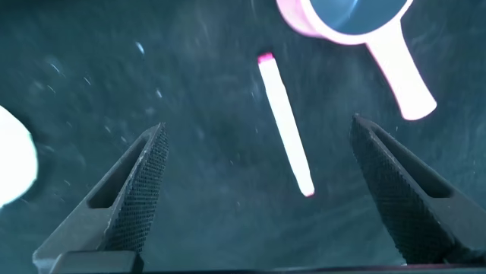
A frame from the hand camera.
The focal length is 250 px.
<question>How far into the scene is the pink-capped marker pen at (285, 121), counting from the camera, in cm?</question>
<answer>about 22.3 centimeters</answer>
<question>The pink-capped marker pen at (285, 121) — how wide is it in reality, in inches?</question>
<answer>about 0.7 inches</answer>
